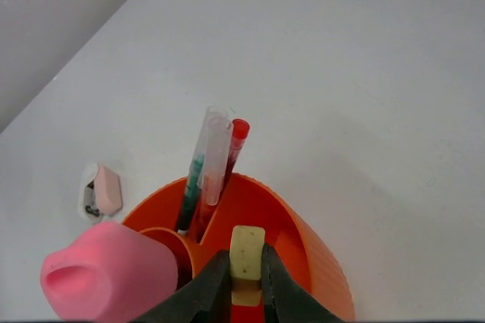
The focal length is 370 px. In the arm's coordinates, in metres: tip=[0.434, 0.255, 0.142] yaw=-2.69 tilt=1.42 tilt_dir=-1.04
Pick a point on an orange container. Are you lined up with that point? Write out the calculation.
Orange container: pixel (249, 203)
Where the gripper would land if lowered vertically: (247, 255)
Gap right in the image ≈ -0.019 m
Gap up in the image ≈ 0.049 m
Image right, in the arm's axes = (cos(yaw), sin(yaw)) = (cos(-2.69), sin(-2.69)) = (-0.900, -0.436)
Image up, in the arm's axes = (-sin(yaw), cos(yaw)) = (0.436, -0.900)
Move = gap right * image right + gap up * image up = -0.019 * (-0.900, -0.436) + 0.049 * (0.436, -0.900) = (0.038, -0.036) m
New position = tip + move = (0.434, 0.255) + (0.038, -0.036) = (0.472, 0.219) m
Length of the move = sqrt(0.038^2 + (-0.036)^2) = 0.052 m
Lined up (within 0.02 m)? 0.052 >= 0.02, so no
